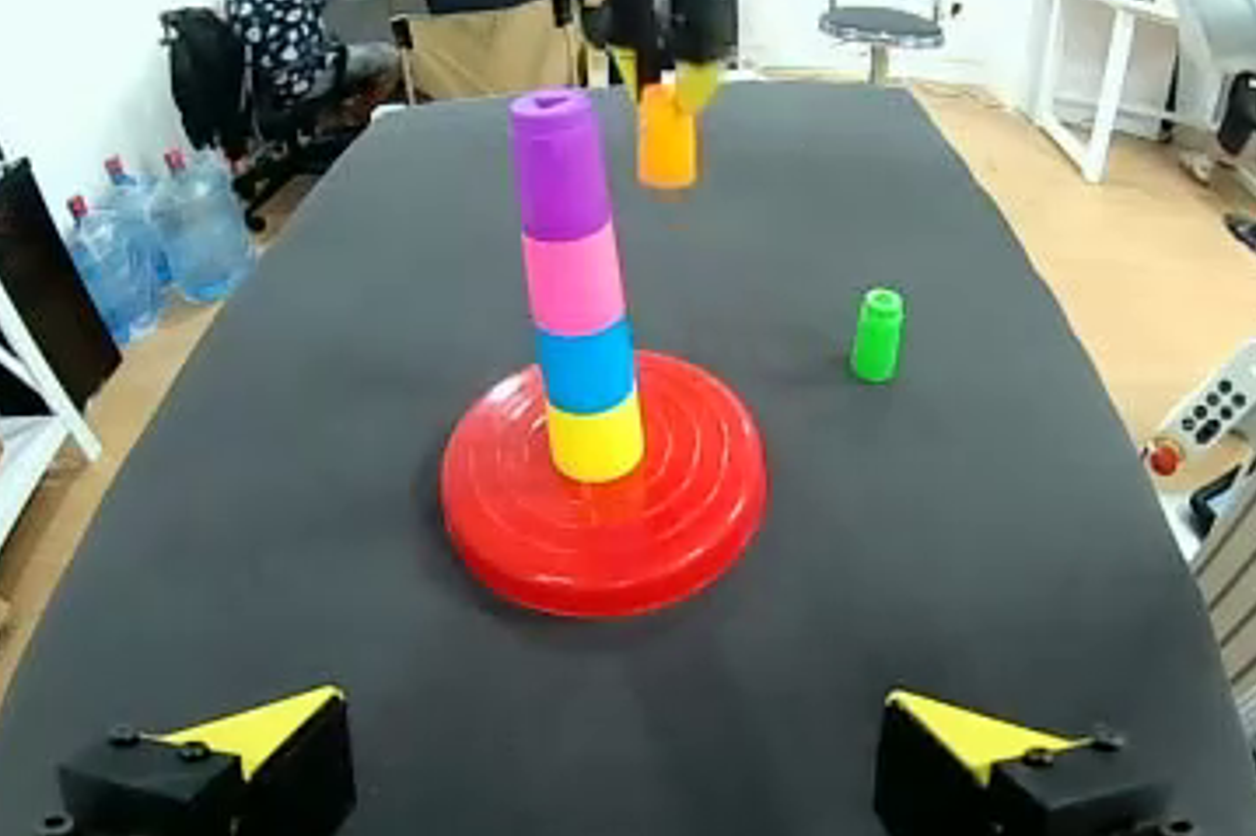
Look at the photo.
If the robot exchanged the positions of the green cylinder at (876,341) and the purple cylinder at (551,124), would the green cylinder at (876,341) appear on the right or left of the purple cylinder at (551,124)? left
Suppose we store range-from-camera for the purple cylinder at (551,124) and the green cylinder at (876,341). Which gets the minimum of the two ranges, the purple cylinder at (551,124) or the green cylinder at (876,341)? the purple cylinder
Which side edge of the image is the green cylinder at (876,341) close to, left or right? right
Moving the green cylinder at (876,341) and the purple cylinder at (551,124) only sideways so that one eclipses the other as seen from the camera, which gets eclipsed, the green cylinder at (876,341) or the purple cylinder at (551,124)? the green cylinder
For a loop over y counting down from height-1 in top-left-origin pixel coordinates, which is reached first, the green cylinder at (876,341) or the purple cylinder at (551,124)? the green cylinder
